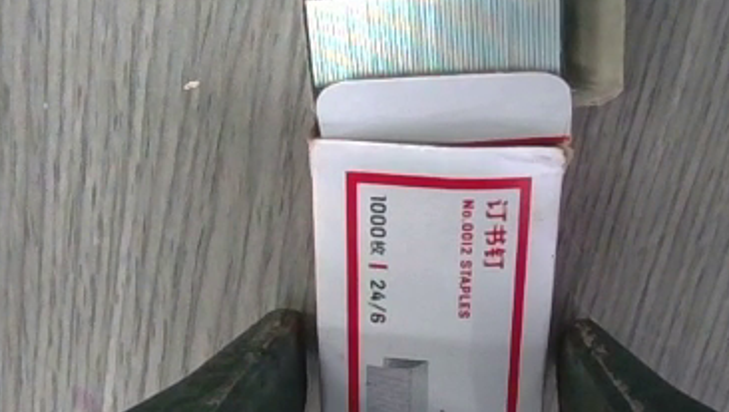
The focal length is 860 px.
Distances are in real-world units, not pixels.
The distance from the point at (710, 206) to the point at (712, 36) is 0.027 m.
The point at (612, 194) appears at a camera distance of 0.137 m.
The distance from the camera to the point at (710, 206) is 0.135 m.
